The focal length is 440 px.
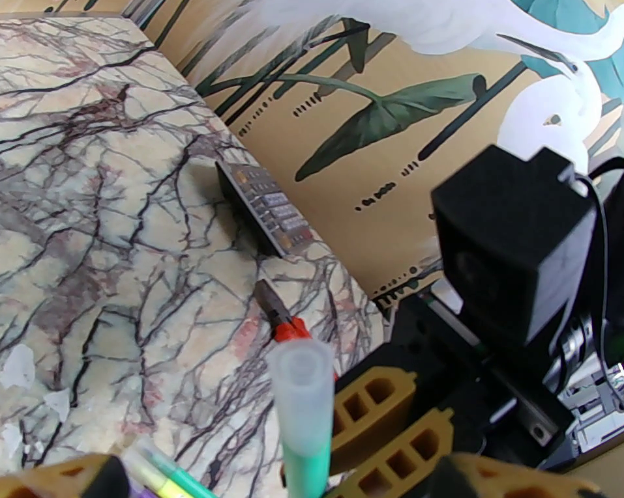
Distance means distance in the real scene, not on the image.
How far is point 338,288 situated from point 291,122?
0.285m

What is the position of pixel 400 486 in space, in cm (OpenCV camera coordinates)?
(3.2, 8.2, 13.2)

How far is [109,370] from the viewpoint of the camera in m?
0.289

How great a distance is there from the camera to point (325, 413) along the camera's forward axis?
10.5 cm

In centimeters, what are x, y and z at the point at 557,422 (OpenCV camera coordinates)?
(9.4, 6.4, 13.4)

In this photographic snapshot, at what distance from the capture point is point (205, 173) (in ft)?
1.785

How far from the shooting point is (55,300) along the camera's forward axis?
0.281 metres

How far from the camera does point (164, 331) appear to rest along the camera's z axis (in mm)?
353

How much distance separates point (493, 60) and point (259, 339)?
0.545 metres

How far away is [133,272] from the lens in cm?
36.1

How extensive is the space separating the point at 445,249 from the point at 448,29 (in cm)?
60.7

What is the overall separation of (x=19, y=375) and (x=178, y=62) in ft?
2.085

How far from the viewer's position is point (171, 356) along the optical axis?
34.5 cm

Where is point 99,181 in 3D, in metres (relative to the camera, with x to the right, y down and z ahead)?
(-0.205, -0.068, 0.384)

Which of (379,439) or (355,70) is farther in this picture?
(355,70)

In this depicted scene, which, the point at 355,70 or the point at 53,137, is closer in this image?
the point at 53,137

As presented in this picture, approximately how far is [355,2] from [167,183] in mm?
419

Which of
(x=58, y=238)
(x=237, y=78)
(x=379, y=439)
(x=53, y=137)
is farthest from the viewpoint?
(x=237, y=78)

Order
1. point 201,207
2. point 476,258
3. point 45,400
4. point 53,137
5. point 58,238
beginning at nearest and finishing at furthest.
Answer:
point 476,258, point 45,400, point 58,238, point 53,137, point 201,207

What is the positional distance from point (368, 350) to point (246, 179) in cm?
29.9

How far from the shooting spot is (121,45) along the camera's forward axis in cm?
55.3

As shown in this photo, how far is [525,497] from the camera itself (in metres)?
0.071
